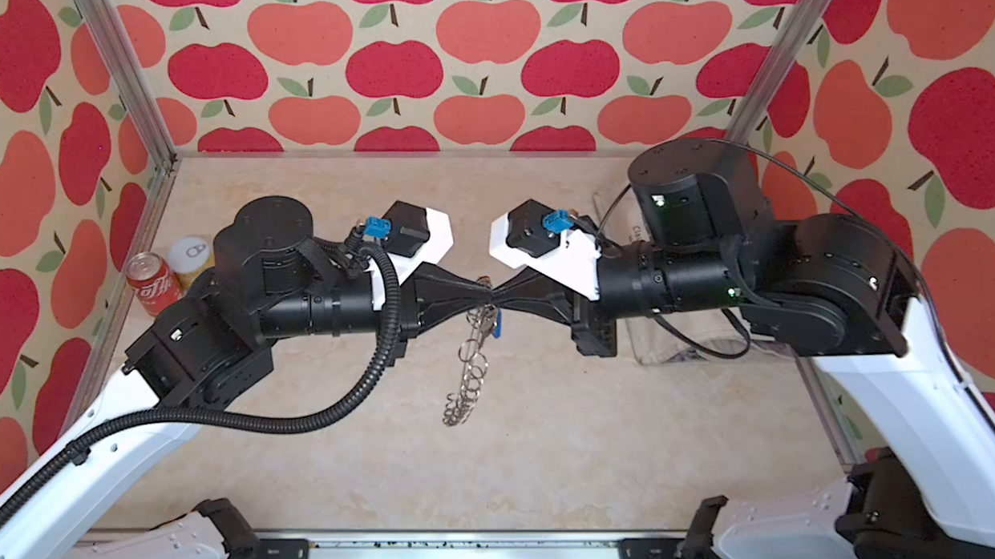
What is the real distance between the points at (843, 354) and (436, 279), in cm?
28.3
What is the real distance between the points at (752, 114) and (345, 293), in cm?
102.0
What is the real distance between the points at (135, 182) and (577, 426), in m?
0.952
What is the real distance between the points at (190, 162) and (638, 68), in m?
0.927
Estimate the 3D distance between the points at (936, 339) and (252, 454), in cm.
78.7
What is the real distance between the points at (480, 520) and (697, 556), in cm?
26.5
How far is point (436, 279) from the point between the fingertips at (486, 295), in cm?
5.5
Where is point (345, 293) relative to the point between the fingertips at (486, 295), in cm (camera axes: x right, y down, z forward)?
-12.0, -0.8, -4.7
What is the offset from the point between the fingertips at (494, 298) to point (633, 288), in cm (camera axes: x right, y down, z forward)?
9.0, -2.2, -9.7
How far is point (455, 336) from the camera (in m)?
0.524
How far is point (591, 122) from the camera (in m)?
1.223
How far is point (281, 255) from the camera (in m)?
0.414
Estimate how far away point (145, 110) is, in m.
1.174
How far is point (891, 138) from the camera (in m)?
0.832
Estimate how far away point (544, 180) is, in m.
1.207
